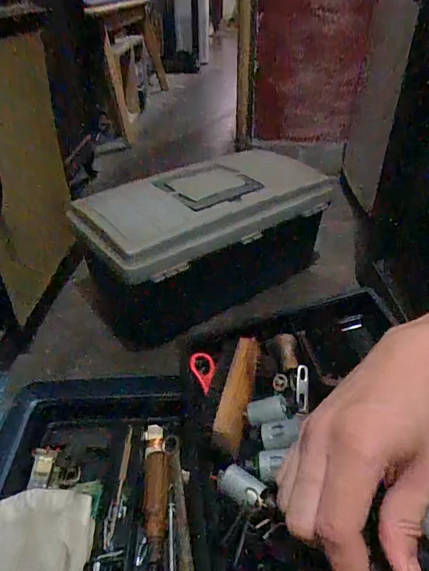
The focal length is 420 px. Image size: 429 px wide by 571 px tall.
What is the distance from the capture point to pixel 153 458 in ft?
1.44

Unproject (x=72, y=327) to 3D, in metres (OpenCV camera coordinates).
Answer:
(-0.237, 0.071, 0.694)

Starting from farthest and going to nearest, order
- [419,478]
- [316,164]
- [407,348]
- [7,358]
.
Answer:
[316,164], [7,358], [407,348], [419,478]

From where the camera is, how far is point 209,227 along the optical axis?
67.9 cm

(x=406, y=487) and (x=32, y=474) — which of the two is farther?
(x=32, y=474)

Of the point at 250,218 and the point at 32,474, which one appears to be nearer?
the point at 32,474

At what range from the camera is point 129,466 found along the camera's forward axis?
0.44 m

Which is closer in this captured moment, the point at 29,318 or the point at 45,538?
the point at 45,538

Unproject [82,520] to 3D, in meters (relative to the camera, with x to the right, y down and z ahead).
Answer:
(-0.112, 0.200, 0.354)

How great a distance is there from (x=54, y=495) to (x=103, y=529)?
65 mm

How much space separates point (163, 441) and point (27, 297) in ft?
1.14

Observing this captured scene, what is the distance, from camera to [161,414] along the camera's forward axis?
47.5 centimetres

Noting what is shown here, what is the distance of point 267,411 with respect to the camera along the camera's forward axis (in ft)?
1.12

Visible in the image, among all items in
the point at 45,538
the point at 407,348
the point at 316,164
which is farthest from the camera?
the point at 316,164

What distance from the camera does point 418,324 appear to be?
0.962 ft

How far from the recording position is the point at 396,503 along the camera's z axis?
0.23m

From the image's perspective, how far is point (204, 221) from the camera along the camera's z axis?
0.68 m

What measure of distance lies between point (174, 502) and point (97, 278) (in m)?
0.38

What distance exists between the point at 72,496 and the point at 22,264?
381mm

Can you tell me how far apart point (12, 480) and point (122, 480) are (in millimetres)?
105

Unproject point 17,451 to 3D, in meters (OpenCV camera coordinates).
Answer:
(-0.200, 0.169, 0.423)

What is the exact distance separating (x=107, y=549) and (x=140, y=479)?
67 mm

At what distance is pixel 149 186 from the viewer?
731 mm
